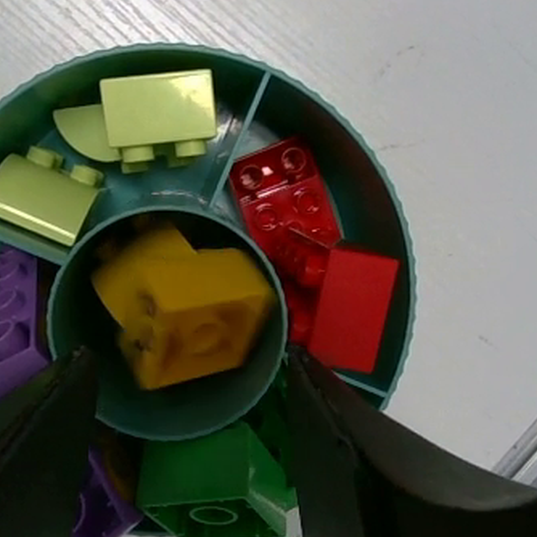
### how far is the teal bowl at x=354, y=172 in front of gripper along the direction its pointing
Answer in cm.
Still 7.6 centimeters.

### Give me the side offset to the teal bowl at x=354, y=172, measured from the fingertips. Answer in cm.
Just about 5.0 centimeters to the right.

